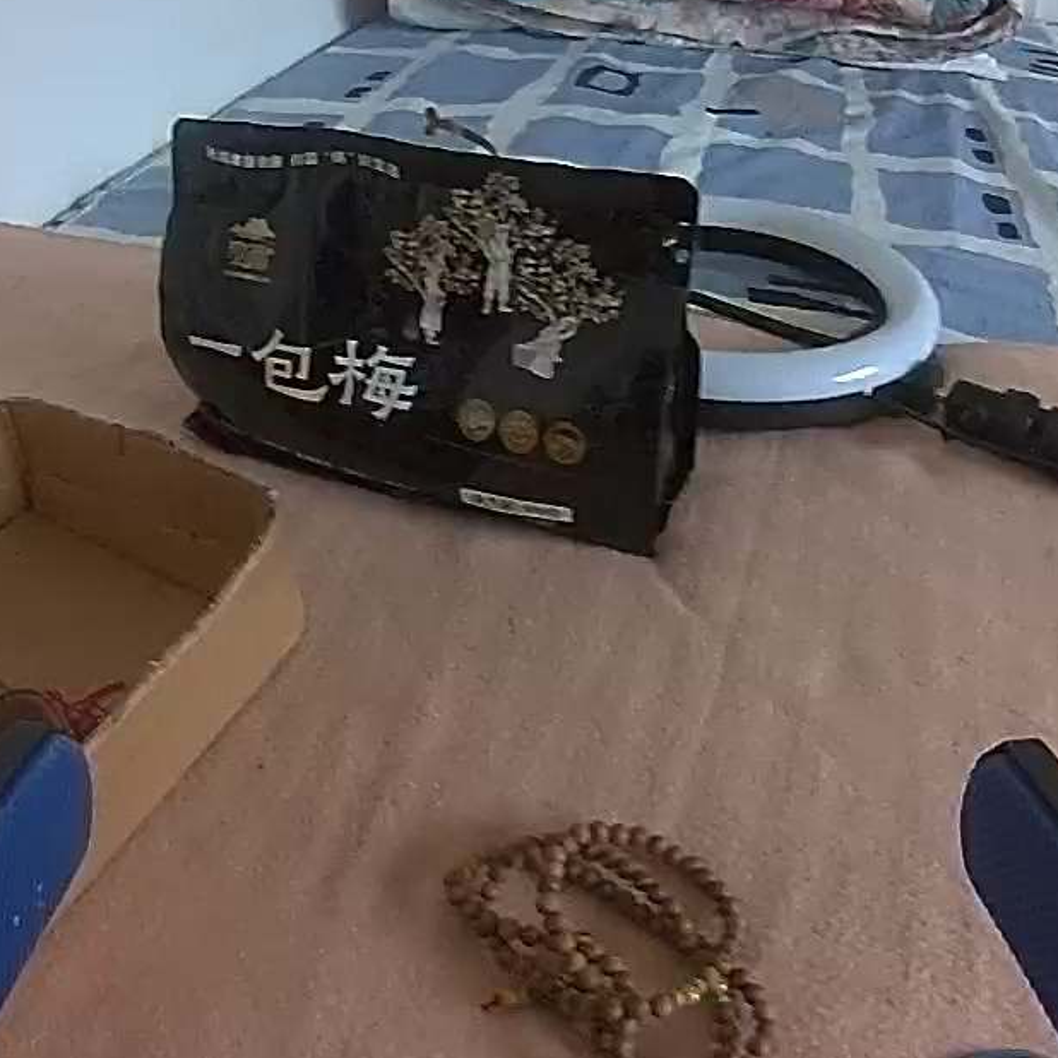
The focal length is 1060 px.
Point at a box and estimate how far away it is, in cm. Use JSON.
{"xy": [38, 545], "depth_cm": 41.6}
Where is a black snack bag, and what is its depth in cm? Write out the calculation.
Location: (380, 312)
Edges: (406, 494), (453, 150)
Apparent span = sqrt((453 - 406)^2 + (494 - 150)^2) = 347 px
True span ≈ 14.3 cm
Distance = focal length * true span / apparent span = 1060 * 14.3 / 347 = 43.7 cm
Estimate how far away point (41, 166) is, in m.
0.748
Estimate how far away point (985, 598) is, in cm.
39.4
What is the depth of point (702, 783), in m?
0.328
